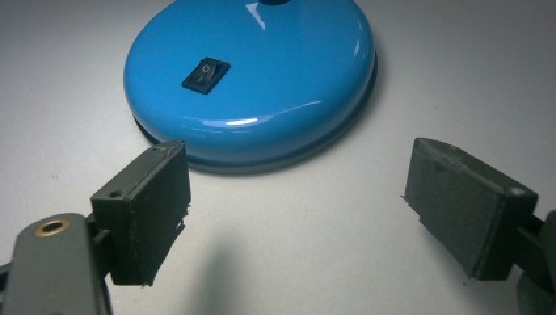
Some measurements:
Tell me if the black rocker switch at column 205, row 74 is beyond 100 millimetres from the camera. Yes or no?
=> Yes
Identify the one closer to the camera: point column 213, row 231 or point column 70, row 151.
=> point column 213, row 231
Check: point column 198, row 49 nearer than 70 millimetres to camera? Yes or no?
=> No
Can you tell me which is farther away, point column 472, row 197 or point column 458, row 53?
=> point column 458, row 53
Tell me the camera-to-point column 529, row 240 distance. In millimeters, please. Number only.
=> 62
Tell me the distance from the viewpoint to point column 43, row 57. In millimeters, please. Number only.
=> 202
